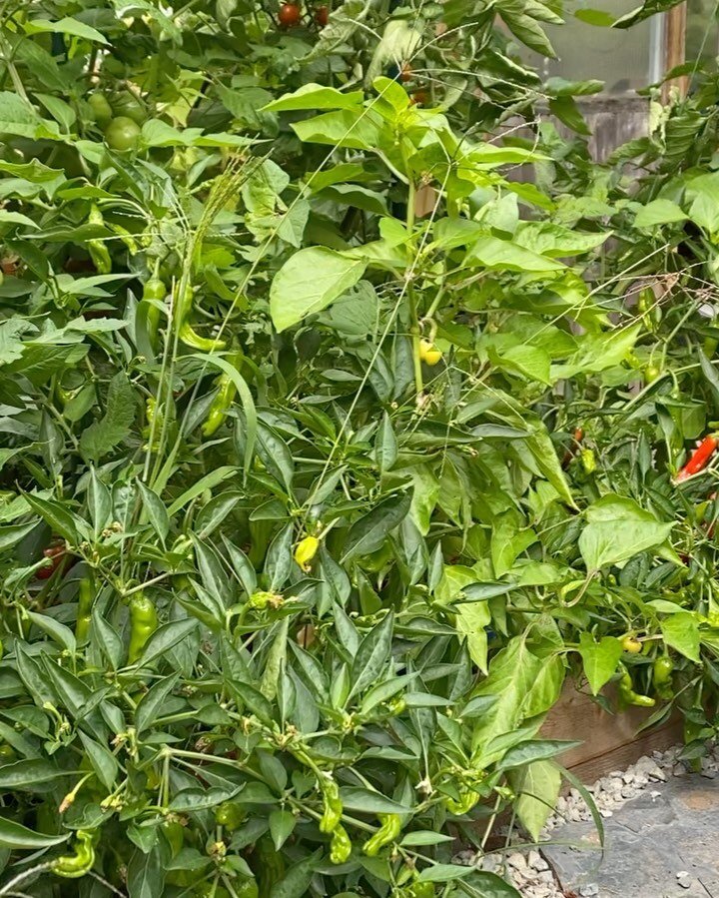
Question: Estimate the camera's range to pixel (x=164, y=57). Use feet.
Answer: Maybe 5.9 feet.

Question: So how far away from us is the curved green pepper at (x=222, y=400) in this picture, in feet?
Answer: Looks like 4.8 feet.

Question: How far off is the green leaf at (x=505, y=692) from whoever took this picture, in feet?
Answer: Maybe 5.4 feet.

